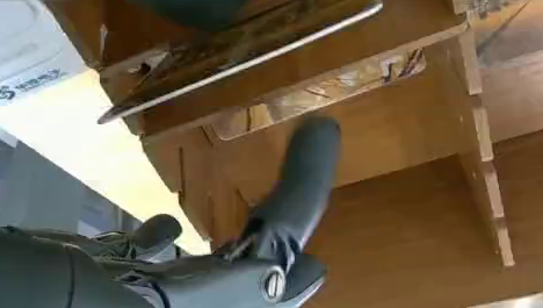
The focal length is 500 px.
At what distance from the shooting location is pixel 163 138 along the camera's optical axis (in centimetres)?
16.4

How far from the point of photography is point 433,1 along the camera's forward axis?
149 mm

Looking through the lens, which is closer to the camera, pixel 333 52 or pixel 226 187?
pixel 333 52

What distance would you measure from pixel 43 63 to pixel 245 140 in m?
0.096

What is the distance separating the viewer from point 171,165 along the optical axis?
0.176 metres

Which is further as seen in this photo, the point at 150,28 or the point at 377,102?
the point at 377,102

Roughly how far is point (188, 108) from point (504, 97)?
137 mm

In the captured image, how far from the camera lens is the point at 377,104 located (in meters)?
0.218

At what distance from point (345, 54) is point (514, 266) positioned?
0.120m

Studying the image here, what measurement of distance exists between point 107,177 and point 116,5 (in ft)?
0.735

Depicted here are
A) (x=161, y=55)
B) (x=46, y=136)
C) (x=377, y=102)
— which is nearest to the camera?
(x=161, y=55)

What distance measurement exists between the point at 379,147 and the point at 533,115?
0.065 metres

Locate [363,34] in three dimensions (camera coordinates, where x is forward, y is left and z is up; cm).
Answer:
(14.9, -2.6, 3.5)

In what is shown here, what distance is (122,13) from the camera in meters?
0.155

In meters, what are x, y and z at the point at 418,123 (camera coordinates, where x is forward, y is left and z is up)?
(0.226, -0.063, 0.013)

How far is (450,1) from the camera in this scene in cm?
14.4

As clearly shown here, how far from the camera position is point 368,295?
0.220 meters

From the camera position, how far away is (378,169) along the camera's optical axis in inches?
9.55

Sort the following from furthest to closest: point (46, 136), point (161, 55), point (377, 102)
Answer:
1. point (46, 136)
2. point (377, 102)
3. point (161, 55)

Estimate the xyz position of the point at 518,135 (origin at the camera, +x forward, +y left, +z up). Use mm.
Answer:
(234, -109, 8)

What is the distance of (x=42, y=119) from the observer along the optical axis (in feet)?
0.956

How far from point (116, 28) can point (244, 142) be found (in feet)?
0.294
